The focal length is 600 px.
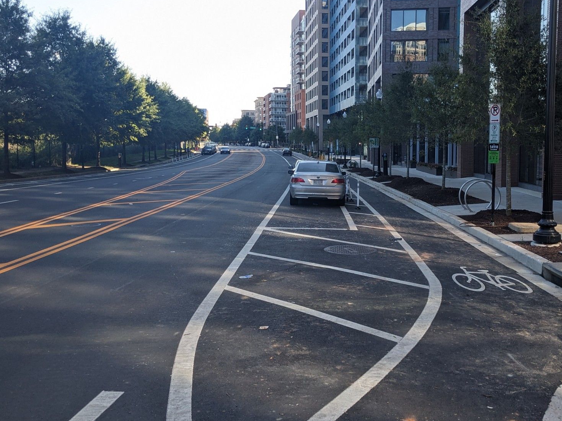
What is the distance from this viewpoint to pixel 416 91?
1026 inches

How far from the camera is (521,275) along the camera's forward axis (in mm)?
9341

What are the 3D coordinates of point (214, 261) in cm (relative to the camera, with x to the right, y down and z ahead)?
(-112, 86, 1021)

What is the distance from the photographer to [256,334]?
6.28 metres

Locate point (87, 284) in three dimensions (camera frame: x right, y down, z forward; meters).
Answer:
(-2.69, 1.03, 8.59)

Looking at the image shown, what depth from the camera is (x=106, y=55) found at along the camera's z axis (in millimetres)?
54156

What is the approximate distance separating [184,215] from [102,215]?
2.25 metres

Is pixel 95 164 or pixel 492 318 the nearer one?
pixel 492 318

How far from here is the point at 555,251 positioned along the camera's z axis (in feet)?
34.6

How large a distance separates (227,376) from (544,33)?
15.9 m

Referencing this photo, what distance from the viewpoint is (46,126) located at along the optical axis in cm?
4249

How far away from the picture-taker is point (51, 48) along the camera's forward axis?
161ft

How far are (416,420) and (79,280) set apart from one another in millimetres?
6001

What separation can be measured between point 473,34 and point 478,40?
1632 cm

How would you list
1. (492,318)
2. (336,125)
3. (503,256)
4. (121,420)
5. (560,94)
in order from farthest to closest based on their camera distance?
(336,125), (560,94), (503,256), (492,318), (121,420)

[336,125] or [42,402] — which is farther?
[336,125]

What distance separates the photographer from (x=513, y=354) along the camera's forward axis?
5655mm

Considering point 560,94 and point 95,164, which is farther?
point 95,164

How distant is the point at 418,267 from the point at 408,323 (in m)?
3.32

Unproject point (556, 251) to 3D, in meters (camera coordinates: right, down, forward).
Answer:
(4.93, 0.74, 10.53)

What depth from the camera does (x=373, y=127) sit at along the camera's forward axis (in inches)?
1403

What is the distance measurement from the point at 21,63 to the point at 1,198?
2052 cm

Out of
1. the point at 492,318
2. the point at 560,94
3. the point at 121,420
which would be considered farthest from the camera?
the point at 560,94
